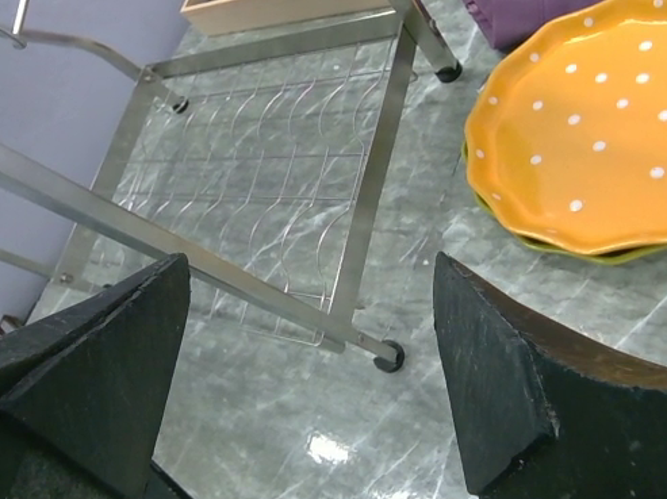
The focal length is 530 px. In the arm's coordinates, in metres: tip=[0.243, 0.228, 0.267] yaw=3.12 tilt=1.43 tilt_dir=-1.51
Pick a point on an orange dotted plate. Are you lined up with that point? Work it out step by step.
Orange dotted plate: pixel (614, 125)
Spot straight below the gripper: (546, 405)
Gap right in the picture ≈ 0.086 m
Gap up in the picture ≈ 0.167 m
Picture right, in the arm's axes = (cos(yaw), sin(yaw)) = (cos(3.12), sin(3.12)) = (-1.000, 0.022)
Picture up, in the arm's axes = (-sin(yaw), cos(yaw)) = (-0.022, -1.000)
Move = gap right × picture right + gap up × picture up = 0.086 × (-1.000, 0.022) + 0.167 × (-0.022, -1.000) = (-0.090, -0.165) m
Goal = tip + move = (0.243, 0.228) + (-0.090, -0.165) = (0.153, 0.063) m
Distance to move = √((-0.090)² + (-0.165)²) = 0.188 m
Lined up (within 0.02 m)? 0.188 ≥ 0.02, so no
